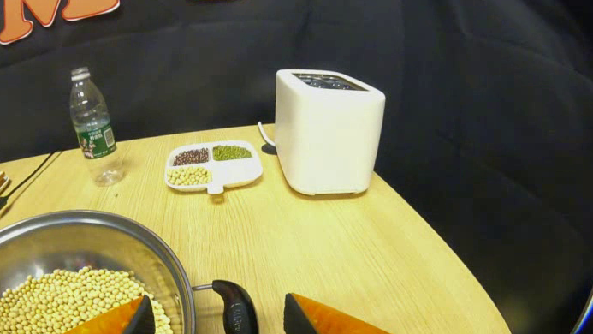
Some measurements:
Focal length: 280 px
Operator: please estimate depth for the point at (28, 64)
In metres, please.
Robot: approx. 0.365m
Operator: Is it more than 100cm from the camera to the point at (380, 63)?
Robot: no
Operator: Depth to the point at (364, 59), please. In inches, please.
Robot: approx. 28.0in
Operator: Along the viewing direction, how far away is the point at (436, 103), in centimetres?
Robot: approx. 66.8cm
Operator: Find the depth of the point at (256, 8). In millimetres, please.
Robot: approx. 547mm
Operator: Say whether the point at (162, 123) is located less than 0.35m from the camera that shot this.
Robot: no
